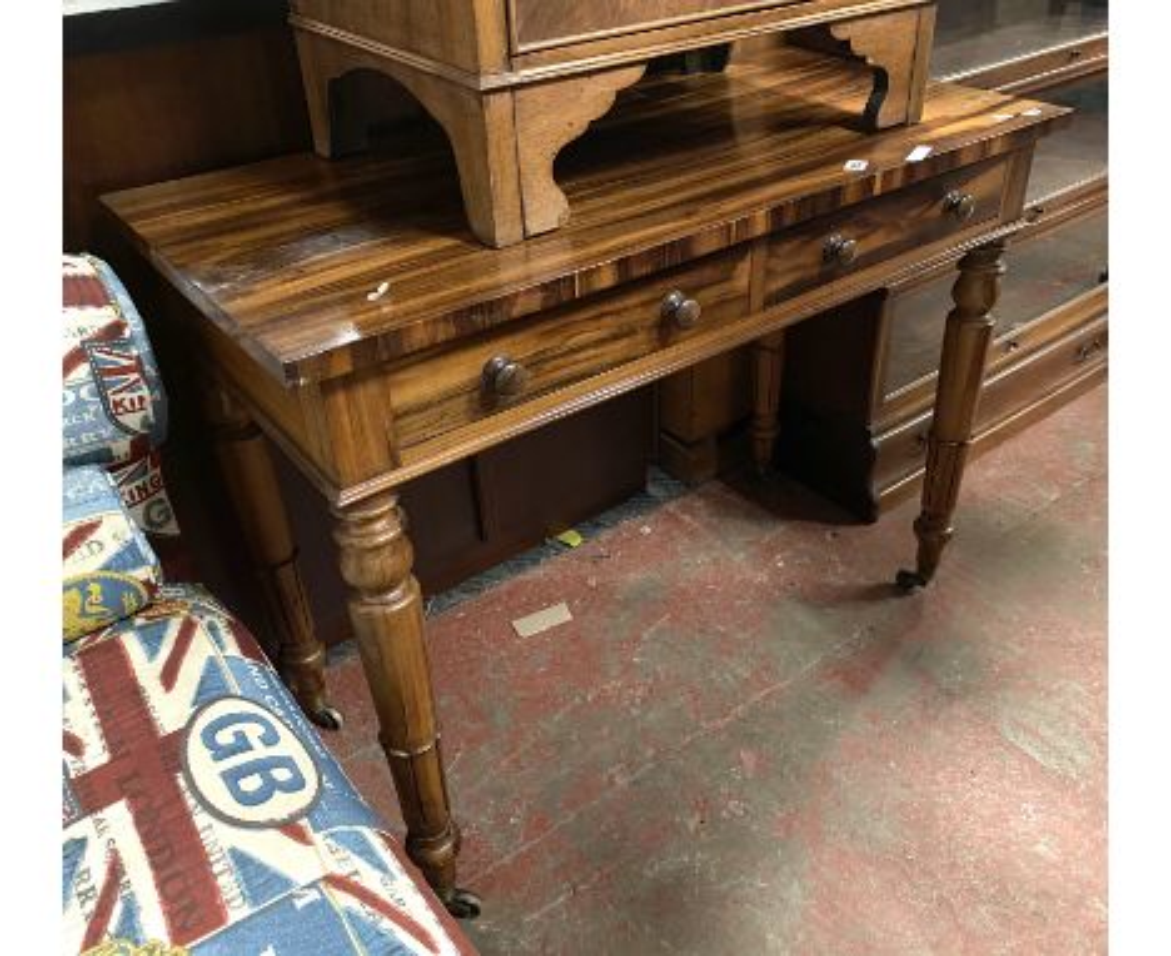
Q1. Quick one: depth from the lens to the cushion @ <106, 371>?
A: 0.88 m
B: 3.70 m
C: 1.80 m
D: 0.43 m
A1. C

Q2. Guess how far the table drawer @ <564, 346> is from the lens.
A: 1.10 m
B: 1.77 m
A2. B

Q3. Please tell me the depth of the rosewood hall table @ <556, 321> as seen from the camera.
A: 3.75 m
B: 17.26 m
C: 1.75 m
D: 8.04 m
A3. C

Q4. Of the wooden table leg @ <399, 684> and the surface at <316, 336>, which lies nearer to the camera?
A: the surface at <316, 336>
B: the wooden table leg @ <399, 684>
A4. A

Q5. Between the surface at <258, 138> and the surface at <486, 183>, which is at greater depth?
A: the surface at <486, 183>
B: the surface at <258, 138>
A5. B

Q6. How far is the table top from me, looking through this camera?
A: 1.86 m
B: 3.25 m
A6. A

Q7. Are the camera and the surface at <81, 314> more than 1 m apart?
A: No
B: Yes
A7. B

